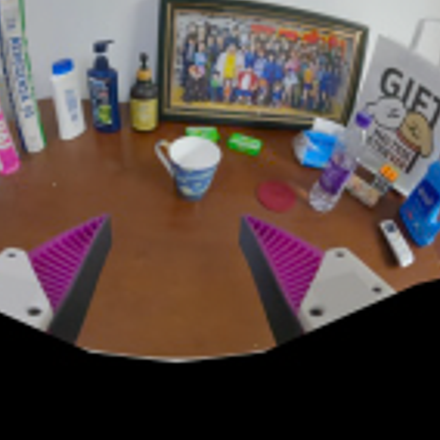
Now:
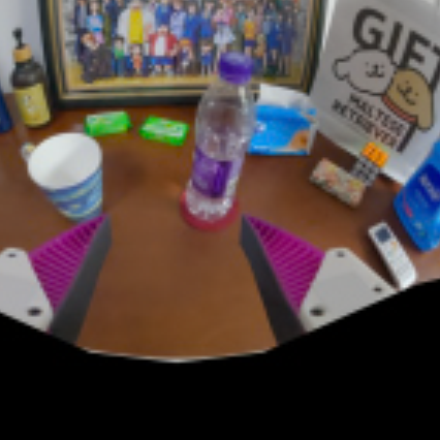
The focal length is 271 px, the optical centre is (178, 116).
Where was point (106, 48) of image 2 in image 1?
[206, 78]
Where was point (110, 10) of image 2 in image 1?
[211, 50]
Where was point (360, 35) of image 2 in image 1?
[385, 87]
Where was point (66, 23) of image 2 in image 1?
[176, 54]
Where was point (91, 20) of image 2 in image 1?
[197, 55]
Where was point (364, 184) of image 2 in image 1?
[379, 193]
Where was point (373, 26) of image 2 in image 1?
[394, 80]
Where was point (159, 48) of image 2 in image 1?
[245, 83]
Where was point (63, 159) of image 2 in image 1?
[188, 154]
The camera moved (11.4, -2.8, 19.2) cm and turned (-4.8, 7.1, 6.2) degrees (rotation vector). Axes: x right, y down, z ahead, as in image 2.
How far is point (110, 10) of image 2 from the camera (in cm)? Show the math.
In image 1: (211, 50)
Lens distortion: too large to triangulate
Depth by eye ≈ 48.8 cm
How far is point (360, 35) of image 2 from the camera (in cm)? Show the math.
In image 1: (385, 87)
Lens distortion: too large to triangulate
Depth by eye ≈ 38.8 cm
